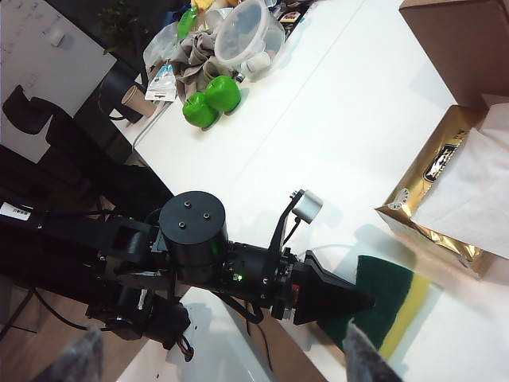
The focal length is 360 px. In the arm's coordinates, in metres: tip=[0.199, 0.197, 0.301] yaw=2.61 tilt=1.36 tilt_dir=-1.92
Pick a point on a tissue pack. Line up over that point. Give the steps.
Tissue pack: at (445, 187)
Where the gripper would land: below the image
Gap right in the image ≈ 0.040 m
Gap up in the image ≈ 0.184 m
Image right, in the arm's axes = (cos(yaw), sin(yaw)) = (cos(2.61), sin(2.61)) = (-0.862, 0.507)
Image up, in the arm's axes = (-sin(yaw), cos(yaw)) = (-0.507, -0.862)
Move = gap right * image right + gap up * image up = 0.040 * (-0.862, 0.507) + 0.184 * (-0.507, -0.862) = (-0.128, -0.138) m
Target = tip + move = (0.199, 0.197) + (-0.128, -0.138) = (0.071, 0.059) m
Distance to move = sqrt((-0.128)^2 + (-0.138)^2) = 0.188 m
Lined up to begin with (within 0.02 m)? 0.188 >= 0.02, so no
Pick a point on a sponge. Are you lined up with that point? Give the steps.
Sponge: at (394, 302)
Where the gripper would land: below the image
Gap right in the image ≈ -0.045 m
Gap up in the image ≈ 0.120 m
Image right, in the arm's axes = (cos(yaw), sin(yaw)) = (cos(2.61), sin(2.61)) = (-0.862, 0.507)
Image up, in the arm's axes = (-sin(yaw), cos(yaw)) = (-0.507, -0.862)
Move = gap right * image right + gap up * image up = -0.045 * (-0.862, 0.507) + 0.120 * (-0.507, -0.862) = (-0.022, -0.126) m
Target = tip + move = (0.199, 0.197) + (-0.022, -0.126) = (0.177, 0.071) m
Distance to move = sqrt((-0.022)^2 + (-0.126)^2) = 0.128 m
Lined up (within 0.02 m)? 0.128 >= 0.02, so no
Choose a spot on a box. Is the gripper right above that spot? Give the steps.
Box: at (469, 40)
Where the gripper would land: below the image
Gap right in the image ≈ 0.106 m
Gap up in the image ≈ 0.242 m
Image right, in the arm's axes = (cos(yaw), sin(yaw)) = (cos(2.61), sin(2.61)) = (-0.862, 0.507)
Image up, in the arm's axes = (-sin(yaw), cos(yaw)) = (-0.507, -0.862)
Move = gap right * image right + gap up * image up = 0.106 * (-0.862, 0.507) + 0.242 * (-0.507, -0.862) = (-0.214, -0.155) m
Target = tip + move = (0.199, 0.197) + (-0.214, -0.155) = (-0.015, 0.042) m
Distance to move = sqrt((-0.214)^2 + (-0.155)^2) = 0.264 m
Lined up (within 0.02 m)? 0.264 >= 0.02, so no
